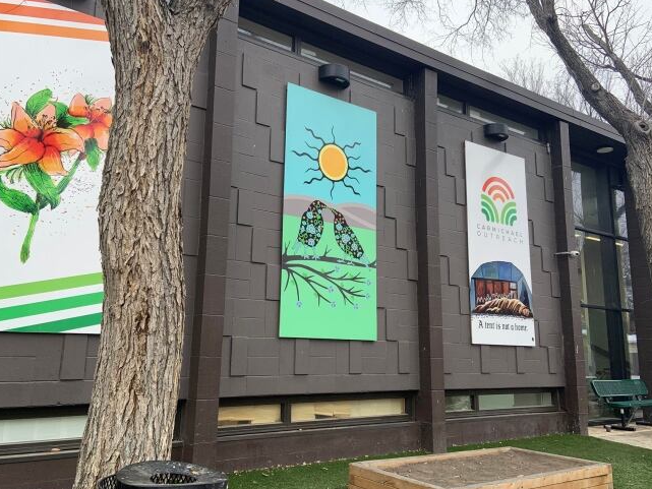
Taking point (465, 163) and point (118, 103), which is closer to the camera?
point (118, 103)

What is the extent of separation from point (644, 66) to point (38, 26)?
941 centimetres

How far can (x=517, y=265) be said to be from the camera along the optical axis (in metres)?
9.16

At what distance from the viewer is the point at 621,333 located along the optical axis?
11.5 meters

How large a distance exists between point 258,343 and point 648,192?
5460 mm

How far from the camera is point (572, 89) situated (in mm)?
20905

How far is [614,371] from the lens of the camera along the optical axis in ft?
36.6

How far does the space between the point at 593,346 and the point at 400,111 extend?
6275mm

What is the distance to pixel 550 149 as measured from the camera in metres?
10.3

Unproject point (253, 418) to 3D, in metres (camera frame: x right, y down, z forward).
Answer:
(-0.81, 1.95, 6.18)

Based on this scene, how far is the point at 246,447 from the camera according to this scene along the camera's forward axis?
5940mm

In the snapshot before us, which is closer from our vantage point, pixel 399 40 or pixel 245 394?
pixel 245 394

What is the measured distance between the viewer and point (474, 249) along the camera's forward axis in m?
8.60

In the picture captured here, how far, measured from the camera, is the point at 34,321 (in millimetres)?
4850

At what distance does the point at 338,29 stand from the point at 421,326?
4218 mm

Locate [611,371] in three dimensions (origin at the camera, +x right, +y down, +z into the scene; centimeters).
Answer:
(565, 251, 1110)

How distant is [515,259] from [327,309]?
3.93 m

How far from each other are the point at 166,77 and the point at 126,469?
2.10 meters

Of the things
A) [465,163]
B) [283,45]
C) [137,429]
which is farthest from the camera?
[465,163]

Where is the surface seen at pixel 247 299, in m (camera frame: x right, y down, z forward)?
(-0.89, 0.62, 6.20)

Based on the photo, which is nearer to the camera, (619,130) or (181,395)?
(181,395)

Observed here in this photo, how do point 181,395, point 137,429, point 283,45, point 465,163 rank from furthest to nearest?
point 465,163, point 283,45, point 181,395, point 137,429

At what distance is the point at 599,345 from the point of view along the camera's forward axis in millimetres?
11019
